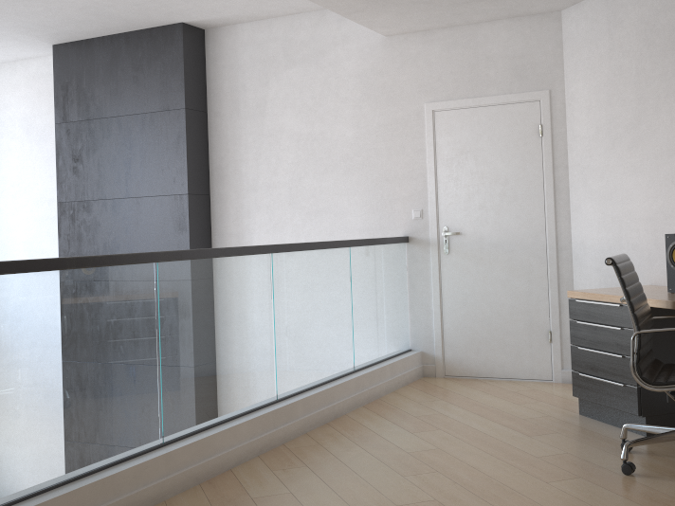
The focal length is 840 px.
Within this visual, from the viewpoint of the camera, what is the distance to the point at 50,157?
8311 mm

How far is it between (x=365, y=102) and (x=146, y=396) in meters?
3.59

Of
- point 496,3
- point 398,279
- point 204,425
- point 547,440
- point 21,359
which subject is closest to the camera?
point 21,359

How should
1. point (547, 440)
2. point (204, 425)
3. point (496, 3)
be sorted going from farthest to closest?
point (496, 3) > point (547, 440) > point (204, 425)

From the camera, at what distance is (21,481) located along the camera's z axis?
10.6 ft

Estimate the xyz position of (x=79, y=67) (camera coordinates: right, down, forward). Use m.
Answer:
(-2.37, -1.70, 7.68)

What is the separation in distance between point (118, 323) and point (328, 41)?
12.7 feet

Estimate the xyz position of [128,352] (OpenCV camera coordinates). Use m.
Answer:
(-0.92, 0.43, 3.76)

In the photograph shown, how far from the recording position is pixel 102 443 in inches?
142

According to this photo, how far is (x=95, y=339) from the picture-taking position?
11.7ft

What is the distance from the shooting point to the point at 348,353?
5.68m

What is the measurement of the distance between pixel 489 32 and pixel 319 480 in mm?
3741

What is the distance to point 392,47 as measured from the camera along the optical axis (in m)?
6.60

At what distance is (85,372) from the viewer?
3527mm

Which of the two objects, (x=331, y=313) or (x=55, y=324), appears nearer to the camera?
(x=55, y=324)

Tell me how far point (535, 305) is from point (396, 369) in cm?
112

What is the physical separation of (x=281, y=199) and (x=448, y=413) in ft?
8.63

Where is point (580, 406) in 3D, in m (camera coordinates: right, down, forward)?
(1.46, 0.92, 5.08)

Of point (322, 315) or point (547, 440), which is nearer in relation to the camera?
point (547, 440)

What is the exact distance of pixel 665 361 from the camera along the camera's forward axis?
454cm

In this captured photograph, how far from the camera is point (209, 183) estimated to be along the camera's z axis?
7.46m

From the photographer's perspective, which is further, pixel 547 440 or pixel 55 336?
pixel 547 440

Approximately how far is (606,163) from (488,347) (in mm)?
1657
